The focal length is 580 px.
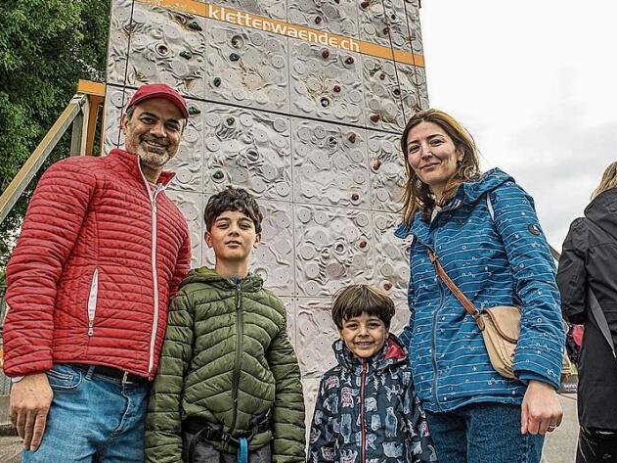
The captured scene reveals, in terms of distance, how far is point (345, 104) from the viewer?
4041 mm

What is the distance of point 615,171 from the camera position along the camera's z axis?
2267 mm

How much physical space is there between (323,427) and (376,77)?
2.86 metres

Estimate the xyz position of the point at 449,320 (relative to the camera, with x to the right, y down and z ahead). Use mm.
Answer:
(402, 254, 1668)

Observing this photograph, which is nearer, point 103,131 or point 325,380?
point 325,380

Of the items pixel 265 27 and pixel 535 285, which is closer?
pixel 535 285

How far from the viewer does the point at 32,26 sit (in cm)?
835

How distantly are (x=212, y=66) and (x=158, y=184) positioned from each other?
189 centimetres

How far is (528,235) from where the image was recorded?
160cm

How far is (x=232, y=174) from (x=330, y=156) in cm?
73

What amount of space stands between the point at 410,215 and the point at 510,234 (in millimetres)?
453

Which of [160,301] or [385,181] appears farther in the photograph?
[385,181]

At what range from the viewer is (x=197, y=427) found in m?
1.73

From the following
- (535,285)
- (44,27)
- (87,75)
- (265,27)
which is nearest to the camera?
(535,285)

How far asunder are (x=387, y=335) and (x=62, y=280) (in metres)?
1.15

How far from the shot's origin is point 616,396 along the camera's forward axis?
184cm

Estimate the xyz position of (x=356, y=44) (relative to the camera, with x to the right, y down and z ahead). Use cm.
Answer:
(35, -135, 421)

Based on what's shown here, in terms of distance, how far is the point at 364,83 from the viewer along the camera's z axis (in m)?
4.15

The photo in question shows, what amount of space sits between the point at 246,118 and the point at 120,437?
2395 millimetres

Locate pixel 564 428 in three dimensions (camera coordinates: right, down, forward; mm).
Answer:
(1971, 1514, 4522)

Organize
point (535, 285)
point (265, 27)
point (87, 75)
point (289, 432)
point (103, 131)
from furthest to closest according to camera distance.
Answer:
point (87, 75) > point (265, 27) > point (103, 131) > point (289, 432) > point (535, 285)

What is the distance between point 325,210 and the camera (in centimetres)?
376

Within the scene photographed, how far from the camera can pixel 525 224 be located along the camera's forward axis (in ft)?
5.31
